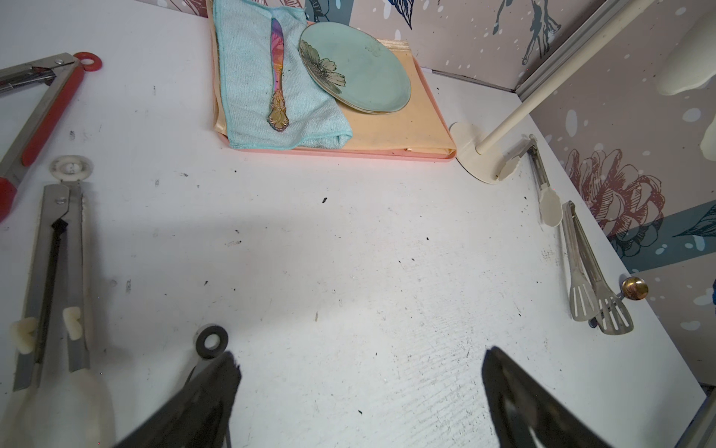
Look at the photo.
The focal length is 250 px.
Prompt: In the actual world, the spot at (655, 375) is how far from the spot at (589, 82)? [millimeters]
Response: Approx. 603 millimeters.

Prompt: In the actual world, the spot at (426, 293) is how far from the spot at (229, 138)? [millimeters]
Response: Approx. 282 millimeters.

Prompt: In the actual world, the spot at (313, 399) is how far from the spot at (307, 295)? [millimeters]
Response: Approx. 85 millimeters.

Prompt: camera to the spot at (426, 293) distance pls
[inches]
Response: Approx. 12.3 inches.

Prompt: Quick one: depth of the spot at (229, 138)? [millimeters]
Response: Approx. 269 millimeters.

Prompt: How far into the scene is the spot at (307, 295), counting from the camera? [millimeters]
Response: Approx. 257 millimeters.

